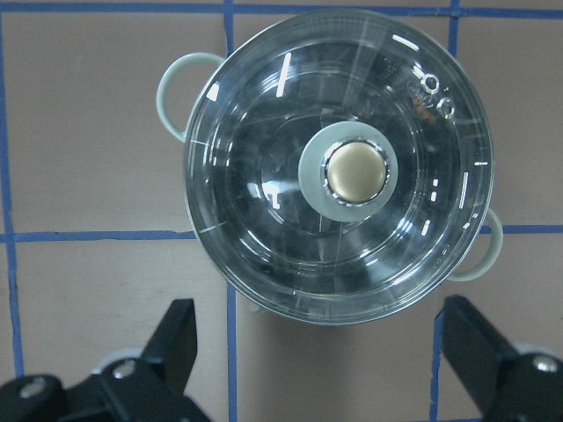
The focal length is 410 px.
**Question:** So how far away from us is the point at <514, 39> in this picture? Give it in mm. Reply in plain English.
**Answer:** The point at <514, 39> sits 443 mm from the camera.

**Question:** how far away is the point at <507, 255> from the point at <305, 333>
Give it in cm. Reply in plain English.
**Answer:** Between the point at <305, 333> and the point at <507, 255>, the distance is 24.8 cm.

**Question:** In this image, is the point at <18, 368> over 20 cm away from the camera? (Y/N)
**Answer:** Y

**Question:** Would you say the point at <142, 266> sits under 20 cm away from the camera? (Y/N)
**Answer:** N

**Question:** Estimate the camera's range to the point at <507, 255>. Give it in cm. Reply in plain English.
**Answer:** The point at <507, 255> is at a depth of 47.1 cm.

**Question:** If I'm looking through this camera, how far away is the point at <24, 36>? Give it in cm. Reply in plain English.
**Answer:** Relative to the camera, the point at <24, 36> sits at a depth of 42.2 cm.

